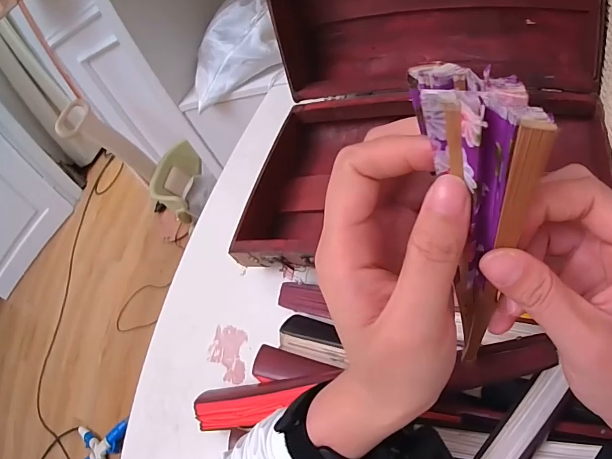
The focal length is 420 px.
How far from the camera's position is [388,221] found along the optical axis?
6.55 inches

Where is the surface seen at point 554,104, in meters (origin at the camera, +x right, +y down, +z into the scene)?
(0.258, -0.148, 0.388)

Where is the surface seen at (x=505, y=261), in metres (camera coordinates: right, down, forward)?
(0.070, 0.011, 0.137)

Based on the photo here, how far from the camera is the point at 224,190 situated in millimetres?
582

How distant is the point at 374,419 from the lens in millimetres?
172

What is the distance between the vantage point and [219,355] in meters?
0.436

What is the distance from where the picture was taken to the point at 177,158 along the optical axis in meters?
1.509

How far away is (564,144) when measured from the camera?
412 mm

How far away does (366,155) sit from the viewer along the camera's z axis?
0.142 meters

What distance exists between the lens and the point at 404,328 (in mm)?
140

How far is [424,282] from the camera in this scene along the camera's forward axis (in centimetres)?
13.7

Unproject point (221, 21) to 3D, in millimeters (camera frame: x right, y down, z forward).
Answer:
(-190, -397, 733)
